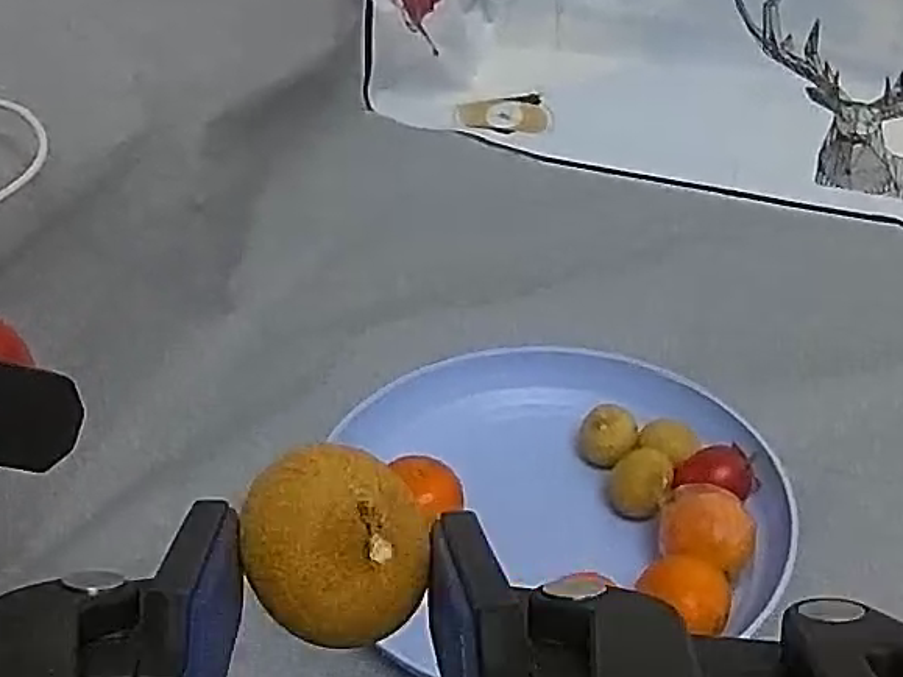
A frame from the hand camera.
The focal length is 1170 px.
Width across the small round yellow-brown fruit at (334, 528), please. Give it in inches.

0.8 inches

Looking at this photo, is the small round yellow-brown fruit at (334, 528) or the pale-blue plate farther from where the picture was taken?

the pale-blue plate

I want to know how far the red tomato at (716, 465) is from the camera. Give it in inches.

17.7 inches

